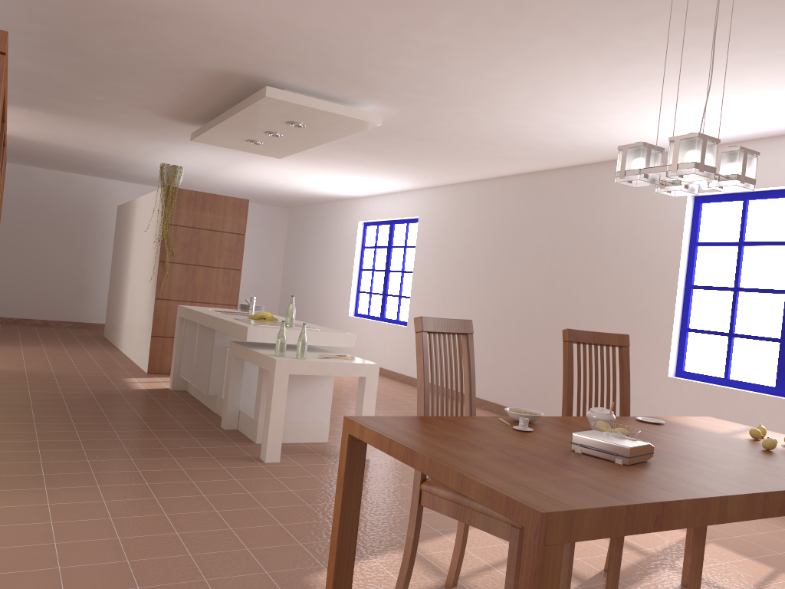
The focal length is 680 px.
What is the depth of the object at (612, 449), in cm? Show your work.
Opposite edges: (572, 435), (652, 456)
Real size: about 24.0 cm
Size in pixels = sqrt((652 - 572)^2 + (456 - 435)^2) = 83 px
Distance = focal length * real size / size in pixels = 680 * 24.0 / 83 = 196.6 cm
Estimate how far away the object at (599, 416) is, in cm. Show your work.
Opposite edges: (586, 417), (615, 417)
Real size: about 10.0 cm
Size in pixels = 615 - 586 = 29 px
Distance = focal length * real size / size in pixels = 680 * 10.0 / 29 = 234.5 cm
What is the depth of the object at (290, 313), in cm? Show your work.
Opposite edges: (292, 295), (290, 327)
Real size: about 23.8 cm
Size in pixels = sqrt((292 - 290)^2 + (327 - 295)^2) = 32 px
Distance = focal length * real size / size in pixels = 680 * 23.8 / 32 = 505.8 cm
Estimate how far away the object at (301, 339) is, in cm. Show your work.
Opposite edges: (304, 322), (300, 359)
Real size: about 23.8 cm
Size in pixels = sqrt((304 - 300)^2 + (359 - 322)^2) = 37 px
Distance = focal length * real size / size in pixels = 680 * 23.8 / 37 = 437.4 cm
